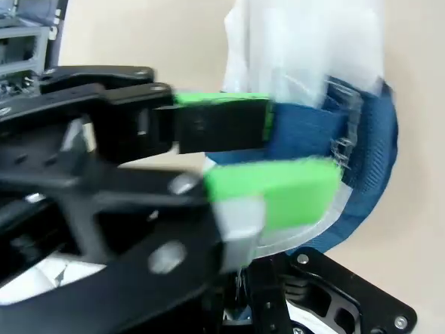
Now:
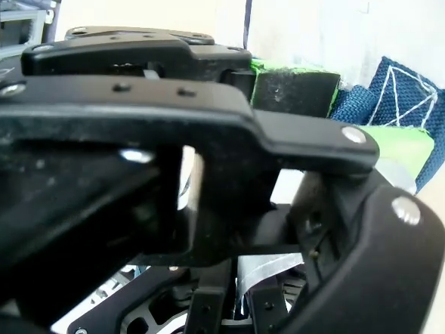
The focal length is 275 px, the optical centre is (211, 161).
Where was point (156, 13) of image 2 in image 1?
[155, 35]
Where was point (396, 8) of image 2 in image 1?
[380, 24]
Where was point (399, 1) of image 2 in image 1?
[383, 17]
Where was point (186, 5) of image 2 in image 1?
[184, 27]
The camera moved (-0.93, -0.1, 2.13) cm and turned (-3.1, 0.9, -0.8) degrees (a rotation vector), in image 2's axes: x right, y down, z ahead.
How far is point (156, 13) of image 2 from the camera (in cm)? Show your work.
Match in image 1: (155, 35)
Lens distortion: too large to triangulate
Depth: about 38.2 cm
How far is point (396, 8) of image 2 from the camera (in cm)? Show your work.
Match in image 1: (380, 24)
Lens distortion: too large to triangulate
Depth: about 21.5 cm
